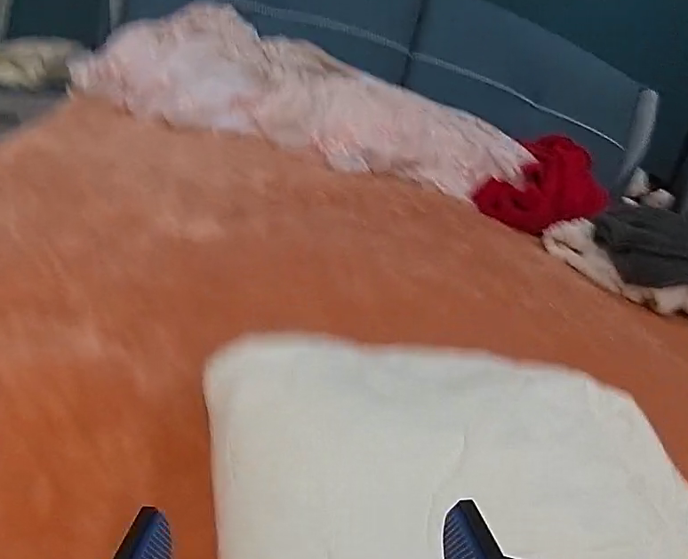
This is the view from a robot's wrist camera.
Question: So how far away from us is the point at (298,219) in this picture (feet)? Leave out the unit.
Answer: 2.6

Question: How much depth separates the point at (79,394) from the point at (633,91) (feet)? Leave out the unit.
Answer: 4.9

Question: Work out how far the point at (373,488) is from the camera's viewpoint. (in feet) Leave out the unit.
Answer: 0.7

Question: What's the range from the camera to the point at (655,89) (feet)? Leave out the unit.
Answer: 6.2

